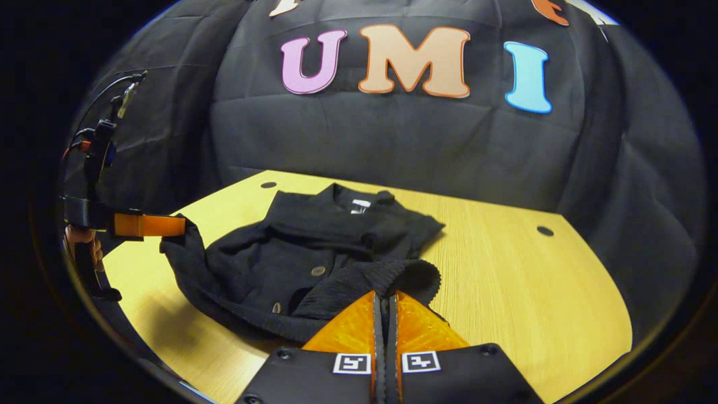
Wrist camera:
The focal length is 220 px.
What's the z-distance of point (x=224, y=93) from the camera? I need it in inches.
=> 30.1 inches.
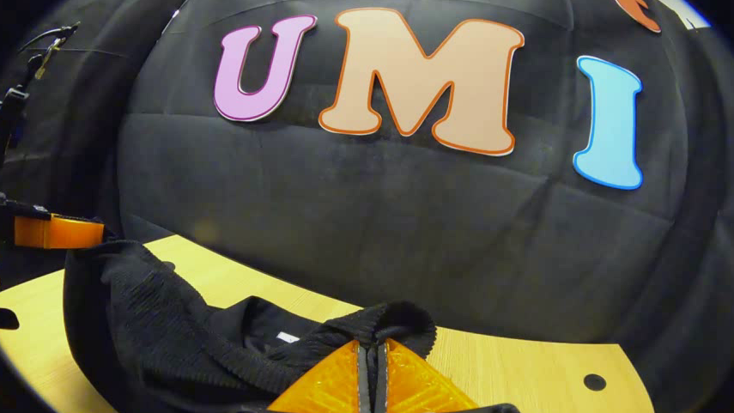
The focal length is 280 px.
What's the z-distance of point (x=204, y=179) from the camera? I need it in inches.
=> 23.4 inches.
